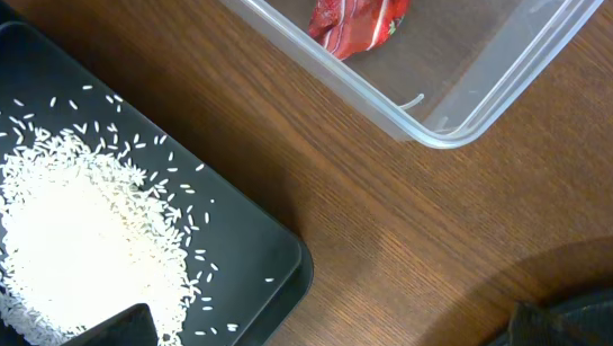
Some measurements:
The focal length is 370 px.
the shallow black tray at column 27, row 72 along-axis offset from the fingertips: 174 mm
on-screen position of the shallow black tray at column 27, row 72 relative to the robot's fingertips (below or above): Above
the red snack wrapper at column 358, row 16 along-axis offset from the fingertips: 169 mm
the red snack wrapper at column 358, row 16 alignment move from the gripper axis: 14 mm to the right and 71 mm up
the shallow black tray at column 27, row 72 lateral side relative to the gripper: Left
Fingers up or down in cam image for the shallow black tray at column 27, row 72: Up
